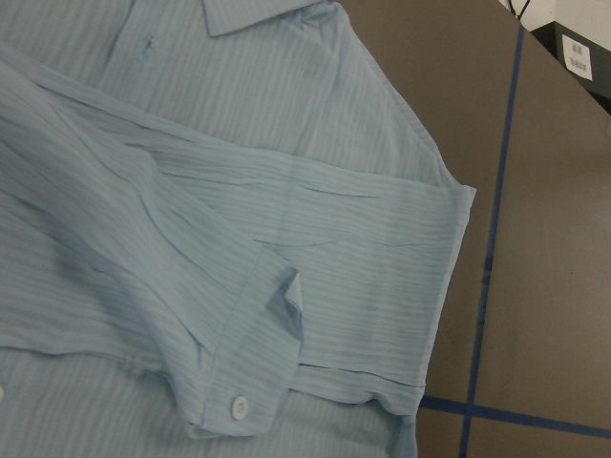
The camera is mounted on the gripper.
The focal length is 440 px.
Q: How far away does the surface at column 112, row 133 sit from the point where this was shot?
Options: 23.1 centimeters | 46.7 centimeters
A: 23.1 centimeters
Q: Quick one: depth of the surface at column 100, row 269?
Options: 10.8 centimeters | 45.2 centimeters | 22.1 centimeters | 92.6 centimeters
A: 22.1 centimeters
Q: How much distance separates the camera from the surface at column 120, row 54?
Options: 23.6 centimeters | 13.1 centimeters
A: 23.6 centimeters
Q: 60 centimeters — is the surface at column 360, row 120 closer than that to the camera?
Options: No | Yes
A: Yes
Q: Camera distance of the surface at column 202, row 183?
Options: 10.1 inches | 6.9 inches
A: 10.1 inches
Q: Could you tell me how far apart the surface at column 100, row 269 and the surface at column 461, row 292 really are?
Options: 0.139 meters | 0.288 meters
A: 0.288 meters
